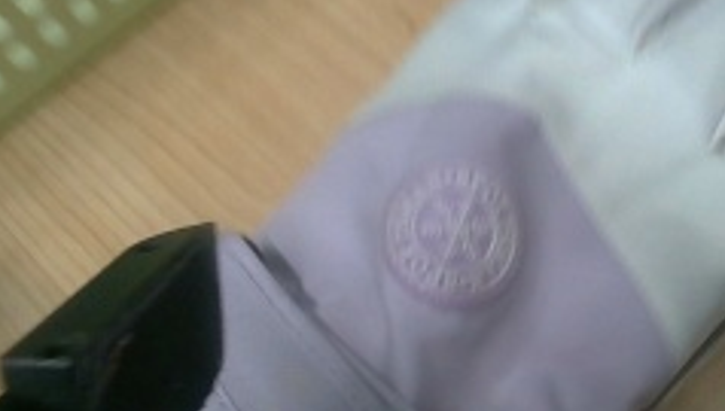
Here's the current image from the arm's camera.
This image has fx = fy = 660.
| less depth (the spot at x=507, y=214 vs the spot at x=443, y=95) | spot at x=507, y=214 |
| less depth (the spot at x=693, y=101 vs the spot at x=199, y=260) | spot at x=199, y=260 |
| camera depth of the spot at x=708, y=28 (centimeters) | 15.6 |
| sensor-to-spot at x=613, y=129 distance (centimeters) | 14.7 |
| the spot at x=693, y=101 distance from the spot at x=443, y=150 (centimeters) | 5.9 |
